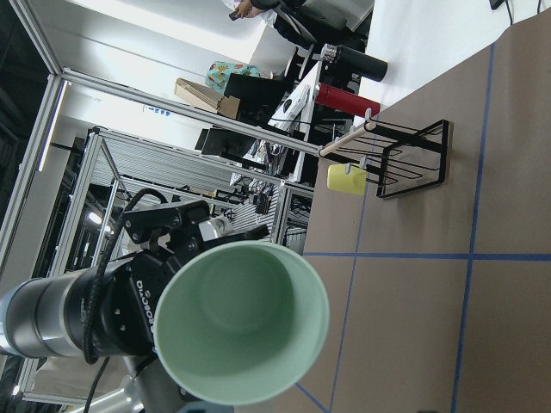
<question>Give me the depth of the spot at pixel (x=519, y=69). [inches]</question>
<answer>25.7</answer>
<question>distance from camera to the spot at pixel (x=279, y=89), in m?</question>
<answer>2.101</answer>
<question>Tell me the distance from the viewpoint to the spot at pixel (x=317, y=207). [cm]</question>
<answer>139.1</answer>
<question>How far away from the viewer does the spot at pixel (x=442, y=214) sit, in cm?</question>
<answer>75.2</answer>
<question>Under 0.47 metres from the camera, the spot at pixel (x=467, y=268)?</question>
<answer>No.</answer>
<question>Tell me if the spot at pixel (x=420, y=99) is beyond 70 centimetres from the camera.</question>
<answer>Yes.</answer>
